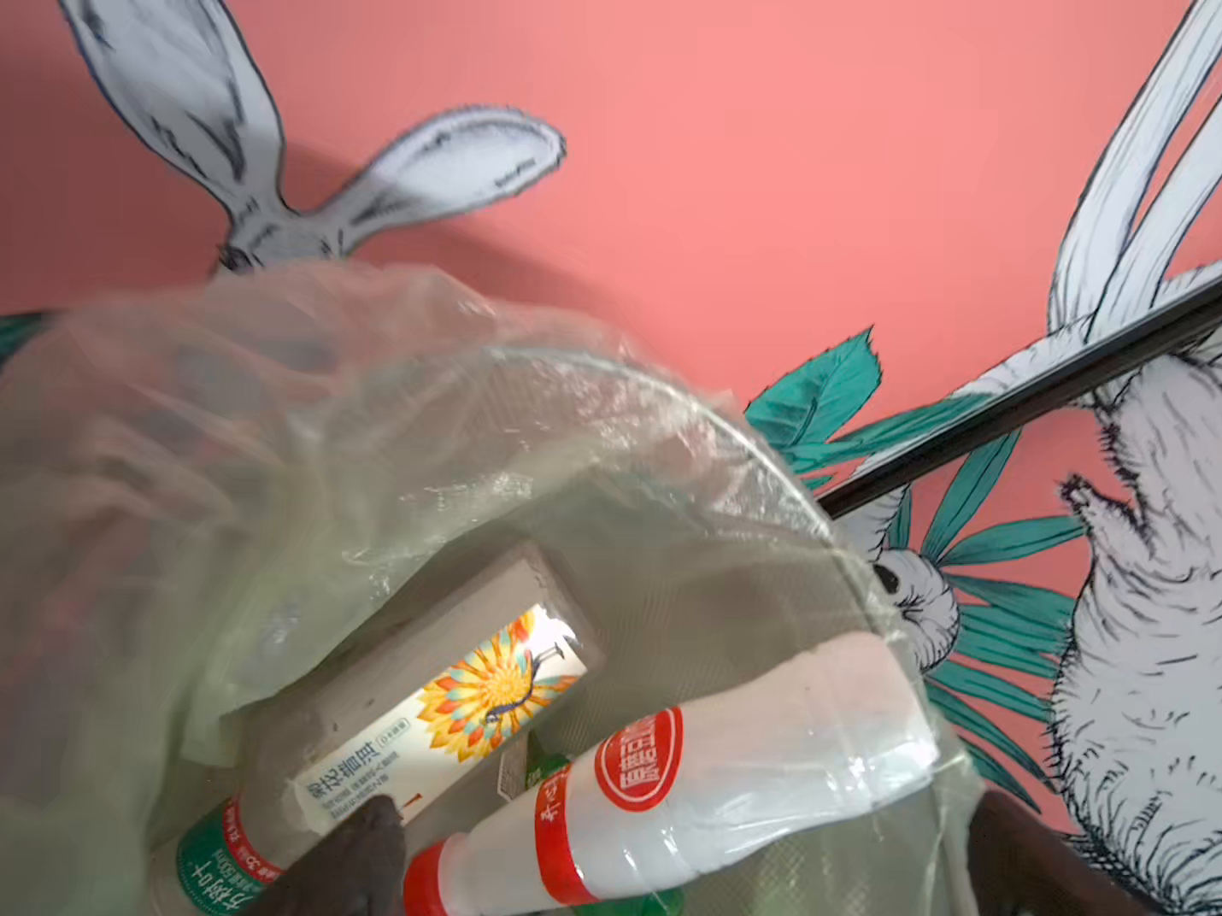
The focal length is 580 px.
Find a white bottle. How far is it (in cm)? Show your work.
Pixel: (791, 753)
Opposite edges: (405, 912), (920, 696)
Size in pixels = sqrt((920 - 405)^2 + (912 - 696)^2) = 558 px
True size: about 21.8 cm
Depth = focal length * true size / size in pixels = 580 * 21.8 / 558 = 22.7 cm
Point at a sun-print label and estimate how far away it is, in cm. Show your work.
Pixel: (455, 720)
Opposite edges: (421, 689), (474, 761)
Size in pixels = sqrt((474 - 421)^2 + (761 - 689)^2) = 89 px
True size: about 3.8 cm
Depth = focal length * true size / size in pixels = 580 * 3.8 / 89 = 24.8 cm
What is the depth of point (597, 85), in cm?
23.0
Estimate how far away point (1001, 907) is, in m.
0.086
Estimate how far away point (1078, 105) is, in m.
0.313
